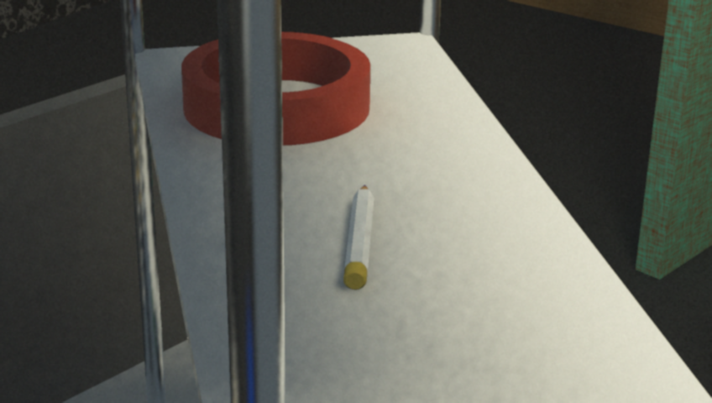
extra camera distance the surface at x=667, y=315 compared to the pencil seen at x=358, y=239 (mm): 1973
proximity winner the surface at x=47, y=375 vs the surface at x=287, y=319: surface at x=287, y=319
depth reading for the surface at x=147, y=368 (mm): 862
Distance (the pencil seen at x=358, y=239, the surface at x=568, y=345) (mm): 101
